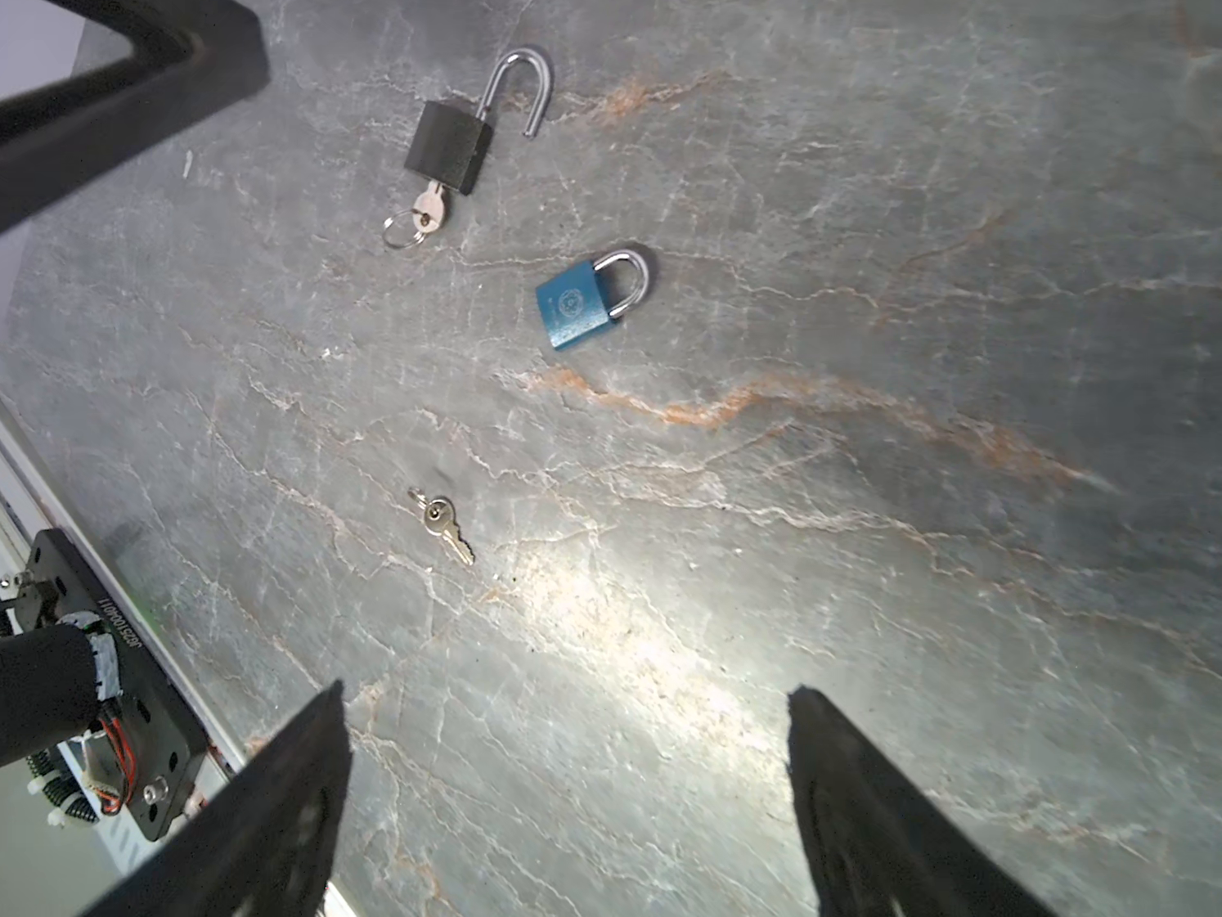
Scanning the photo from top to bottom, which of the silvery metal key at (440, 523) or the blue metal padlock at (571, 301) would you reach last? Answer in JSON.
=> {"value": "the silvery metal key"}
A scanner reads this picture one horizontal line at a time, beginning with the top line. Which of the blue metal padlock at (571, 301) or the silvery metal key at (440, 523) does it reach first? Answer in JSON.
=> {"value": "the blue metal padlock"}
